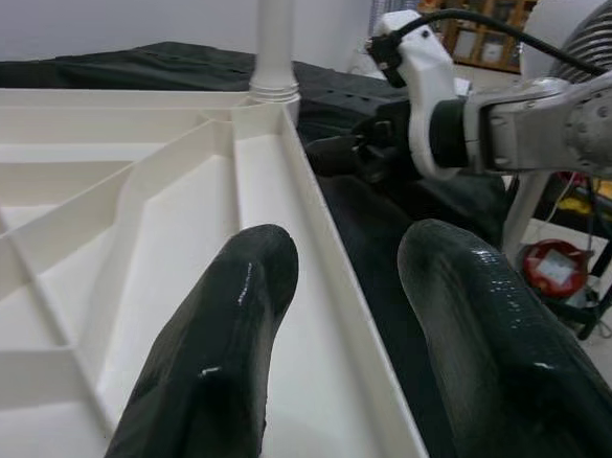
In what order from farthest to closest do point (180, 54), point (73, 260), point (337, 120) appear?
point (180, 54) > point (337, 120) > point (73, 260)

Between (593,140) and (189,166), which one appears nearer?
(593,140)

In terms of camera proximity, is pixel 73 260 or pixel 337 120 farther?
pixel 337 120

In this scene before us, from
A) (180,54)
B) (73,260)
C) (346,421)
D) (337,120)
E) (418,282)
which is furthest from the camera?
(180,54)

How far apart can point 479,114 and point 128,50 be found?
1.796 feet

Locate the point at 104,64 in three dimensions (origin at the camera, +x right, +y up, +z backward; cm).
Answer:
(-26.4, 21.6, -55.0)

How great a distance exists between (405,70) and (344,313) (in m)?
0.154

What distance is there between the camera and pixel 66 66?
0.467 metres

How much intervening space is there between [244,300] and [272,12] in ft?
1.125

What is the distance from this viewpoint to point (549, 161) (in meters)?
0.242

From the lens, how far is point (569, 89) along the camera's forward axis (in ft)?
0.764

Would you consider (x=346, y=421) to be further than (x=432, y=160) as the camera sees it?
No

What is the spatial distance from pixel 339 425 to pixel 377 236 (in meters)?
0.177

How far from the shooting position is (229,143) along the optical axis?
0.311 m

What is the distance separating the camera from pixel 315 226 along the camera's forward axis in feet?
0.763

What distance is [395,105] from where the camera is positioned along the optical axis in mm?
278

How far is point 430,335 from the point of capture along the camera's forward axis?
86mm

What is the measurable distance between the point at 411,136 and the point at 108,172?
18.6cm

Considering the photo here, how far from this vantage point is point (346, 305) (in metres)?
0.172

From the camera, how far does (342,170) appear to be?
1.025 ft

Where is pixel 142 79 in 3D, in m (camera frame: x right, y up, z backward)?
(-0.199, 0.182, -0.515)

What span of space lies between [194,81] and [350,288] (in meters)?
0.462

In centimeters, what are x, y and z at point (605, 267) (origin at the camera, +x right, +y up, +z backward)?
(75.2, -9.6, -105.3)
